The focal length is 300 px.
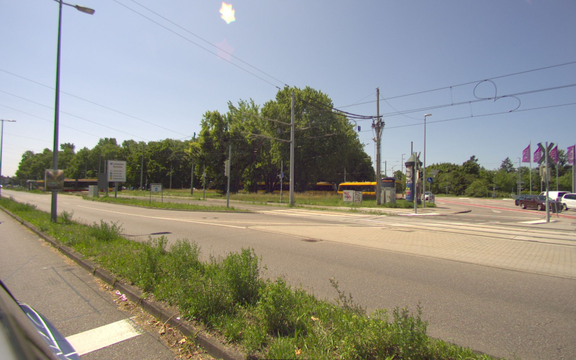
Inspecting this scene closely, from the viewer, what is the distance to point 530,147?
61296mm

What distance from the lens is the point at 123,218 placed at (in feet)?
51.8

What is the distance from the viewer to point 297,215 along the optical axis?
19745 millimetres

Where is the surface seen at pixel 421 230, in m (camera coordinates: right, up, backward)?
(5.97, -2.16, -12.99)

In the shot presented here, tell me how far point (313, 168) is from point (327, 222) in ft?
116

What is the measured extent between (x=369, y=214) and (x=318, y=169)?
109ft

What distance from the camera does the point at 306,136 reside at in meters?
51.8

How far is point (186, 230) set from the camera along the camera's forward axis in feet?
36.2

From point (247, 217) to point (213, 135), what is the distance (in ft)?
114

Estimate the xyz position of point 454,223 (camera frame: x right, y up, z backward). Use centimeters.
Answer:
(908, -230, -1592)

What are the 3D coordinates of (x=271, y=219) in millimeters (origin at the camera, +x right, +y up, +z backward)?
(-653, -2139, -16286)

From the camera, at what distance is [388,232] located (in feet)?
39.1

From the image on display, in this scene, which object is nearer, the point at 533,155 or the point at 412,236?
the point at 412,236

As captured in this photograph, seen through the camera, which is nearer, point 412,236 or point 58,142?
point 412,236

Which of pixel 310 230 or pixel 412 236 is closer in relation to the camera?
pixel 412 236

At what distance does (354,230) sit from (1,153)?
134ft

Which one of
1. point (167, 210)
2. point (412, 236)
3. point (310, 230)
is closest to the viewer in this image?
point (412, 236)

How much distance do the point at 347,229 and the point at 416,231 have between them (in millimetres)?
2830

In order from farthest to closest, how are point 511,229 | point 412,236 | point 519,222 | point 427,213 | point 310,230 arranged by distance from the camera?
point 427,213 > point 519,222 > point 511,229 > point 310,230 > point 412,236

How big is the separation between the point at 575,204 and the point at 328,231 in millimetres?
31021

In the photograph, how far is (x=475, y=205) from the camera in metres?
41.5

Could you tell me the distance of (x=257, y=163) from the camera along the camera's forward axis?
49.3 metres

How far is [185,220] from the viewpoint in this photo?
47.8 ft
